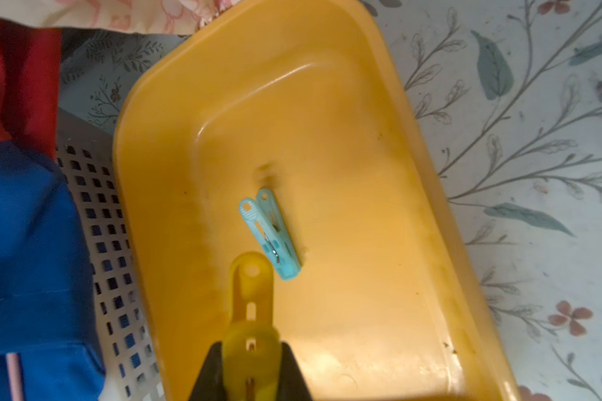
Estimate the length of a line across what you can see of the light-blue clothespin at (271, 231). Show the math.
Physical size ≈ 5.2 cm
Opposite edges: (254, 200), (295, 275)
Size in pixels = √((295 - 254)² + (275 - 200)²) = 85 px
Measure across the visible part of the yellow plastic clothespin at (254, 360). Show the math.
Physical size ≈ 1.4 cm
Opposite edges: (222, 360), (280, 360)
Size in pixels = 280 - 222 = 58 px
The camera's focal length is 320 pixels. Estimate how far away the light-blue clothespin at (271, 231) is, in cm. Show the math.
Depth = focal length · physical size / size in pixels = 320 · 5.2 / 85 = 19.6 cm
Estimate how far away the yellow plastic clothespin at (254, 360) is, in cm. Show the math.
Depth = focal length · physical size / size in pixels = 320 · 1.4 / 58 = 7.7 cm
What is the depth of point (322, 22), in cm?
16.0
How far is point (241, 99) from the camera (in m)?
0.225
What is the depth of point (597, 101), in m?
0.145
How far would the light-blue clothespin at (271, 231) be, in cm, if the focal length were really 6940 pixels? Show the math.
Depth = focal length · physical size / size in pixels = 6940 · 5.2 / 85 = 424.6 cm
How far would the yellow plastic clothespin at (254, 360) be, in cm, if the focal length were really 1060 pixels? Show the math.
Depth = focal length · physical size / size in pixels = 1060 · 1.4 / 58 = 25.6 cm
